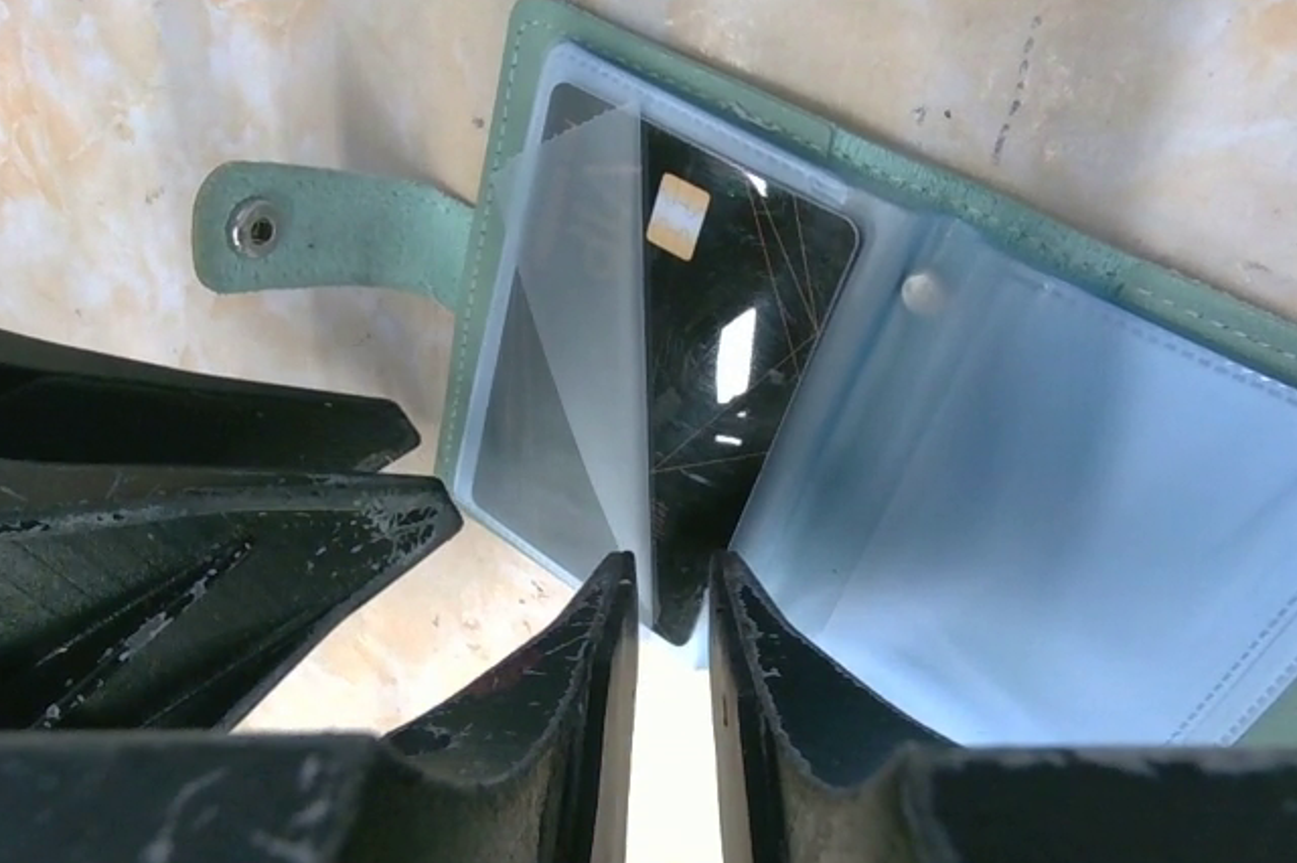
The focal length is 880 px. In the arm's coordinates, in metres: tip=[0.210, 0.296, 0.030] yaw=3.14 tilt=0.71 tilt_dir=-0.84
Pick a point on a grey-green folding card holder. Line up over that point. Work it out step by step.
Grey-green folding card holder: pixel (300, 227)
Spot straight below the gripper: (689, 553)
Offset right in the image ≈ -0.068 m
Offset up in the image ≈ 0.053 m
Image right, in the arm's axes = (cos(yaw), sin(yaw)) = (cos(3.14), sin(3.14)) = (-1.000, 0.002)
Image up, in the arm's axes = (-sin(yaw), cos(yaw)) = (-0.002, -1.000)
Move = offset right * image right + offset up * image up = -0.068 * (-1.000, 0.002) + 0.053 * (-0.002, -1.000) = (0.068, -0.053) m
New position = tip + move = (0.210, 0.296) + (0.068, -0.053) = (0.278, 0.243) m
Distance to move = sqrt(0.068^2 + (-0.053)^2) = 0.086 m
Lined up to begin with (within 0.02 m)? 0.086 >= 0.02, so no
